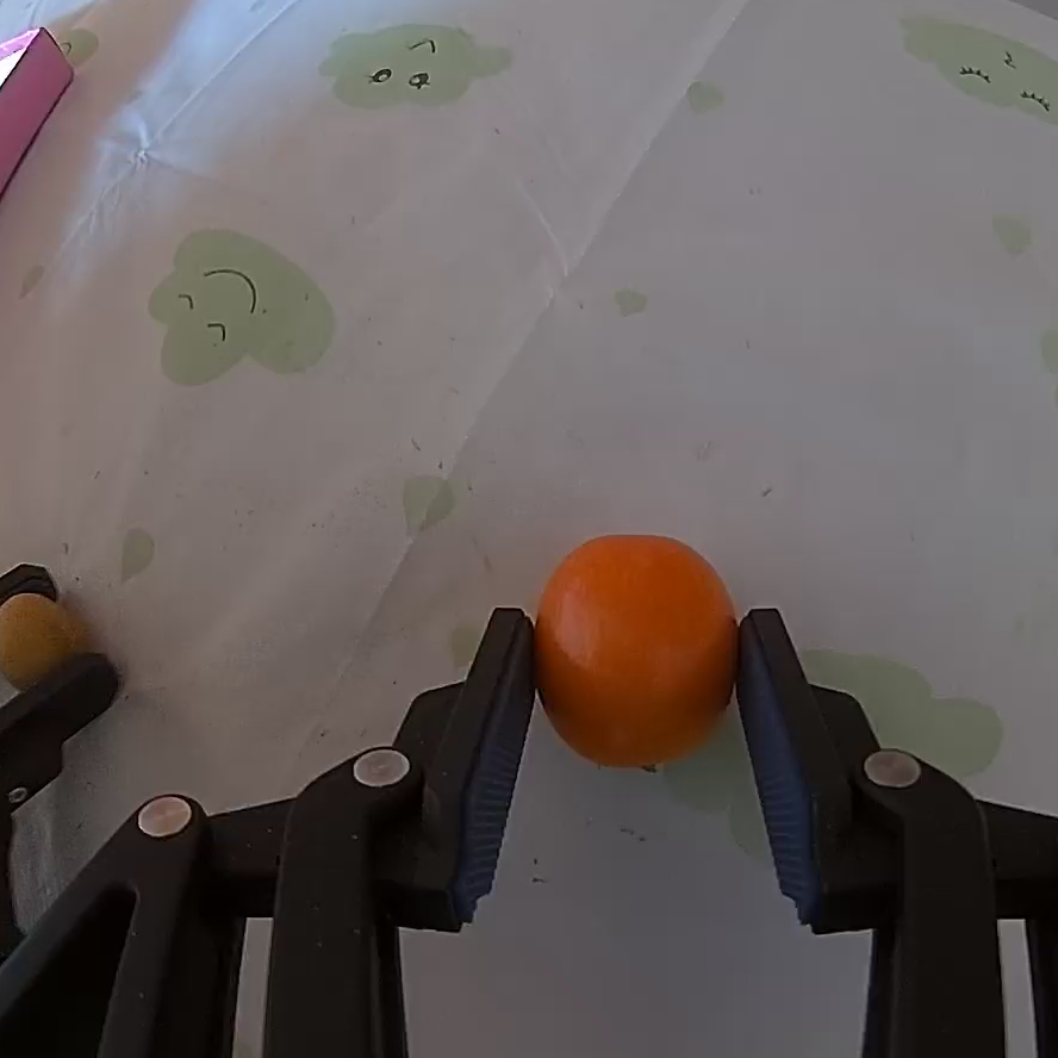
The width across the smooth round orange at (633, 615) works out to 1.3 inches.
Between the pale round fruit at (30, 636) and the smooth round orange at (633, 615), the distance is 5.3 inches.
